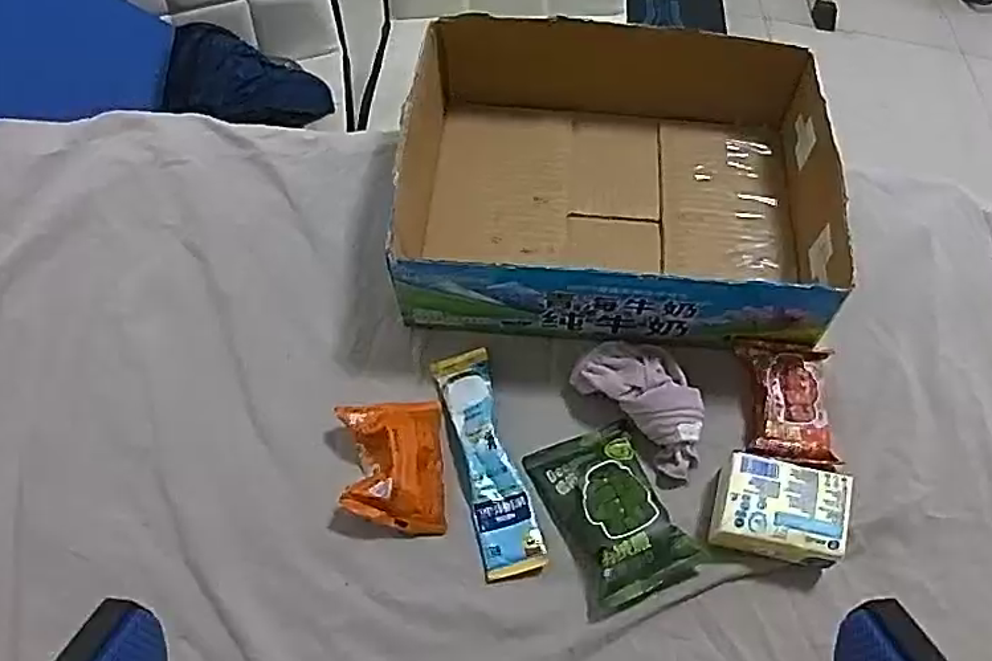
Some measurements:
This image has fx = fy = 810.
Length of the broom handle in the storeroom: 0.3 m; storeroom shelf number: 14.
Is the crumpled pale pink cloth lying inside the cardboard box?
No, it lies outside the box.
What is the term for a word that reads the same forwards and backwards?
A palindrome.
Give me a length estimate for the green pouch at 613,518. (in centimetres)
10.8 cm
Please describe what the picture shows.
The picture shows an empty, open cardboard box on a cloth-covered surface, with an assortment of packaged items and a crumpled cloth arranged in front of it.
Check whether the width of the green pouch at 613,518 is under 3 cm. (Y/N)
N
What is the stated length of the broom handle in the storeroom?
0.3 m
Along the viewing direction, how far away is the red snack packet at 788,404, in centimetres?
50.8 cm
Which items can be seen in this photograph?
An open cardboard box, several colourful packets, a small pale yellow carton and a crumpled pinkish cloth are visible on a light grey fabric.
